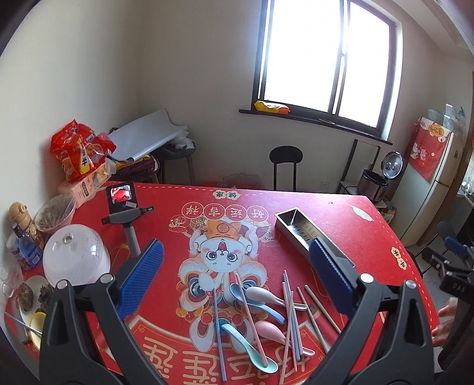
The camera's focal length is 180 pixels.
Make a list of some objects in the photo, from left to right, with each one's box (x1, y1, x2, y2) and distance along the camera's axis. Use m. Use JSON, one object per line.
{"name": "black chair", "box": [151, 142, 196, 185], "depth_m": 1.045}
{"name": "plastic spoon", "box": [230, 283, 285, 325], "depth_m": 0.362}
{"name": "plastic spoon", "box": [245, 287, 308, 311], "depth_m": 0.354}
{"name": "plastic spoon", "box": [255, 320, 315, 357], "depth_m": 0.286}
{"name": "black chair", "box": [269, 146, 303, 192], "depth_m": 1.142}
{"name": "rice cooker", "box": [357, 151, 403, 203], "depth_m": 1.213}

